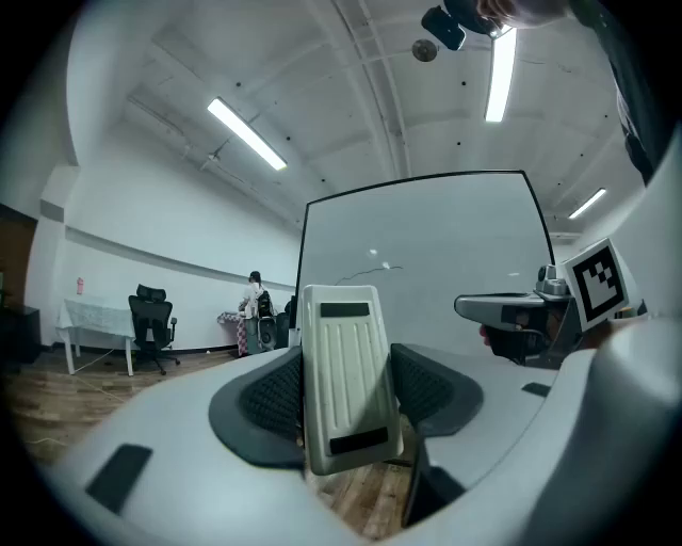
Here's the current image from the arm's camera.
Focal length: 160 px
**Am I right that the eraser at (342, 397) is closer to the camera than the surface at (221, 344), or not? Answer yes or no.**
yes

